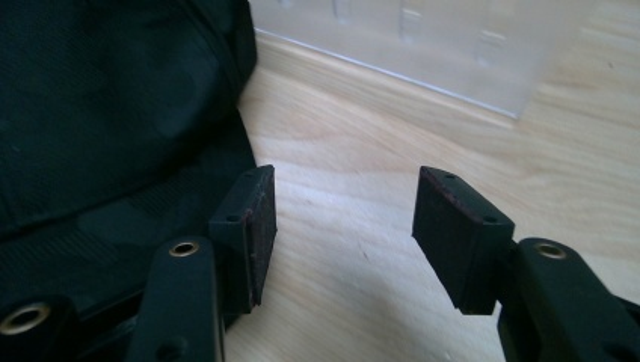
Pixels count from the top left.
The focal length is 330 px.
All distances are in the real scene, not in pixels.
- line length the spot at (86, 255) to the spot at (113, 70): 3 inches
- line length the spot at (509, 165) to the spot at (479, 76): 2 inches
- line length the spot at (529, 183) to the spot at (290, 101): 5 inches
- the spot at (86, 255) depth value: 5 inches
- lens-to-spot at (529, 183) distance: 6 inches
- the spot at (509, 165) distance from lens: 6 inches
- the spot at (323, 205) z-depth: 6 inches
